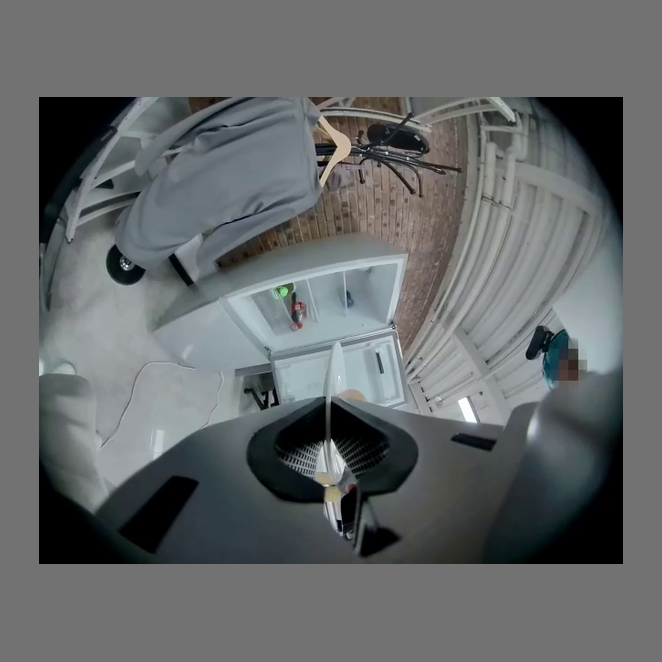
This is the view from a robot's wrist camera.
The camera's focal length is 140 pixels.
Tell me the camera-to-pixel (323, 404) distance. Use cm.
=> ~9.5 centimetres.
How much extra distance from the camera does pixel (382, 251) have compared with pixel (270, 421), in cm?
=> ~46.6 centimetres.
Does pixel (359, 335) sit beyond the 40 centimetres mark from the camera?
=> Yes.
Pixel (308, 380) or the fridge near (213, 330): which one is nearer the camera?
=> The fridge near (213, 330).
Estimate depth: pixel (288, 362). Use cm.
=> ~75.8 centimetres.
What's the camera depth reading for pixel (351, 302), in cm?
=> ~94.5 centimetres.
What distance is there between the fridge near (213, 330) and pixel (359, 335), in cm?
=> ~77.8 centimetres.
